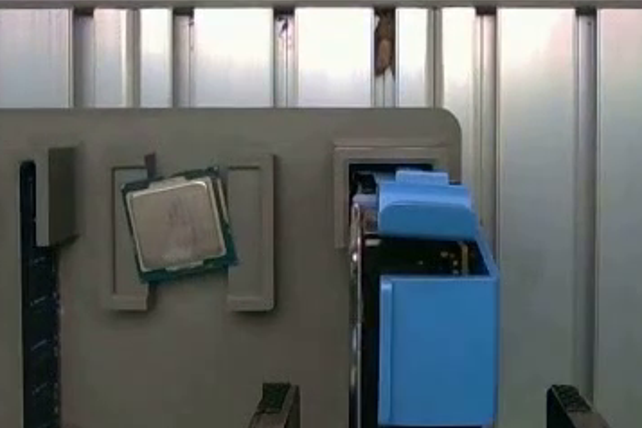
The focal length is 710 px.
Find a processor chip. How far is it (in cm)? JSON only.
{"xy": [175, 214], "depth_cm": 26.1}
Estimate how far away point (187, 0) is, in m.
0.281
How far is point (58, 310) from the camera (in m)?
0.273
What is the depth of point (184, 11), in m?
0.283
